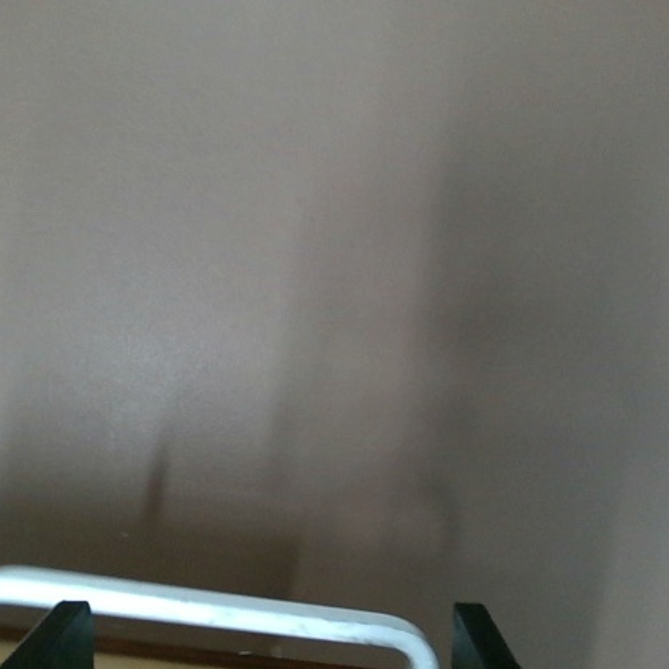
<question>teleop check: sideways distance from claw to the white handle located at x=24, y=585? Report lengths in millimetres. Answer in JSON. Count right as positive.</question>
<answer>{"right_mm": -89}</answer>
<question>What's the forward offset of the white handle located at x=24, y=585 from the fingertips along the tool axis? Report lengths in millimetres. Answer in JSON.</question>
<answer>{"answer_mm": 45}</answer>
